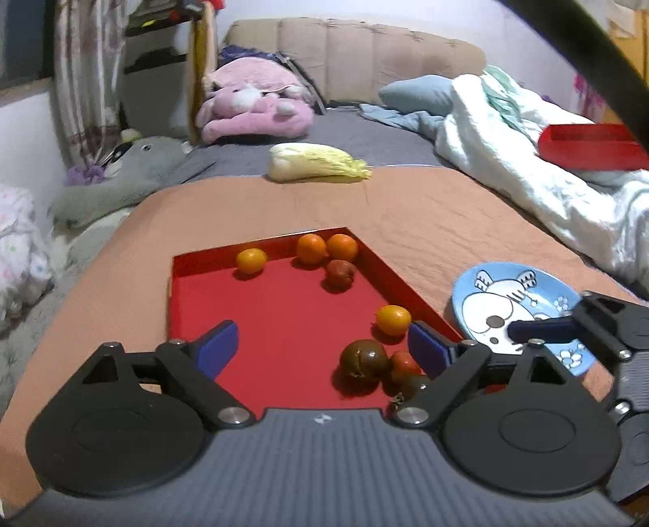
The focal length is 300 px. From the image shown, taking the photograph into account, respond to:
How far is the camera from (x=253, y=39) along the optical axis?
151.9cm

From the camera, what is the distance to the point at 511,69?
1.81 m

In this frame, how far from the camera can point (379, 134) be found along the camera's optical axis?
1.08 meters

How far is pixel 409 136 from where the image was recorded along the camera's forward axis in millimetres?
1100

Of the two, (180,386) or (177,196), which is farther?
(177,196)

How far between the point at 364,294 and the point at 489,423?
30.0cm

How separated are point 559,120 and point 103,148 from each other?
1841 mm

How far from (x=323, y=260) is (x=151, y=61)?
172.0 centimetres

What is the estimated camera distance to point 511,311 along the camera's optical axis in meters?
0.32

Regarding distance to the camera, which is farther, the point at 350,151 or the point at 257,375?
the point at 350,151

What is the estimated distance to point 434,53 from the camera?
168.9cm

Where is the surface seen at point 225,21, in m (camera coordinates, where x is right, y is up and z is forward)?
(-0.650, 1.539, 1.469)

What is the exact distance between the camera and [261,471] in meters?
0.04

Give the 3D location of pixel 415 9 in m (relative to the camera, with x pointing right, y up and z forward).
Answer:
(0.649, 1.764, 1.564)

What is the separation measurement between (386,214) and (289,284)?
0.772 ft

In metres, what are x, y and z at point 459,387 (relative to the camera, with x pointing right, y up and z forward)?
(0.034, -0.034, 0.067)

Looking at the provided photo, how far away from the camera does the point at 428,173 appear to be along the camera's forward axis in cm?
69.8

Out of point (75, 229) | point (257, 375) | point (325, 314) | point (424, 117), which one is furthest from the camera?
point (424, 117)

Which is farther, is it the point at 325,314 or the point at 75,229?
the point at 75,229

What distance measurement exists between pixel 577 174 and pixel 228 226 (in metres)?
0.76

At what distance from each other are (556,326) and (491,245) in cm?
31.9

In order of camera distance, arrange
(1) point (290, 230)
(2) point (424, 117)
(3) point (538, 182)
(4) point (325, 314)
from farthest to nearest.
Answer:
(2) point (424, 117)
(3) point (538, 182)
(1) point (290, 230)
(4) point (325, 314)

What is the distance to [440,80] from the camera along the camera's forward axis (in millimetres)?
1122
